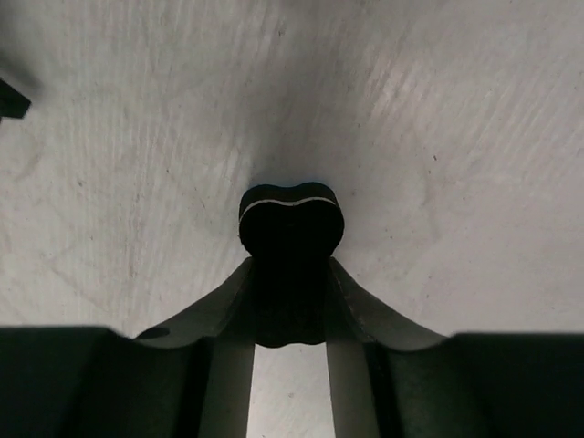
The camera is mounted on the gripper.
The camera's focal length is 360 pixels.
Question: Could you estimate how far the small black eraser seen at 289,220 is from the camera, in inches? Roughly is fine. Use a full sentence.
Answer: The camera is separated from the small black eraser seen at 289,220 by 5 in.

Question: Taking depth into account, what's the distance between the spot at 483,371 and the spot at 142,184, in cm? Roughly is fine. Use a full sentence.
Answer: The vector from the spot at 483,371 to the spot at 142,184 has a length of 15 cm.

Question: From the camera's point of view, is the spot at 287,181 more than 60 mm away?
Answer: yes

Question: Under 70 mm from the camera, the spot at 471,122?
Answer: no

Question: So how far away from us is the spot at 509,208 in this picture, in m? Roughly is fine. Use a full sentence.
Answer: In this image, the depth of the spot at 509,208 is roughly 0.15 m.

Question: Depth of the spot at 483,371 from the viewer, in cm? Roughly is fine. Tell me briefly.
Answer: The spot at 483,371 sits 3 cm from the camera.

